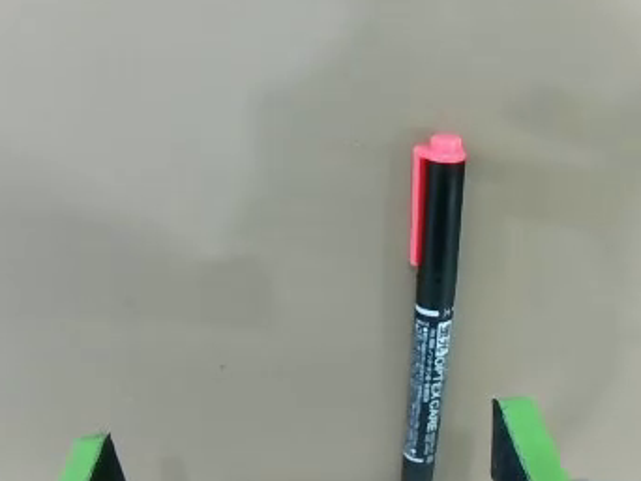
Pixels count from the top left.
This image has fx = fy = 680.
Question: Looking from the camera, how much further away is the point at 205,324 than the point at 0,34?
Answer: About 3.0 centimetres further away.

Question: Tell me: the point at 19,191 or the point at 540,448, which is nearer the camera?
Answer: The closer one is the point at 540,448.

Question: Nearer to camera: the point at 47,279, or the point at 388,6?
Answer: Closer: the point at 388,6

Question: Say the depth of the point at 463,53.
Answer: 17.0 centimetres, roughly.

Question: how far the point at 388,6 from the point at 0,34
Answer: Straight line: 10.7 centimetres.

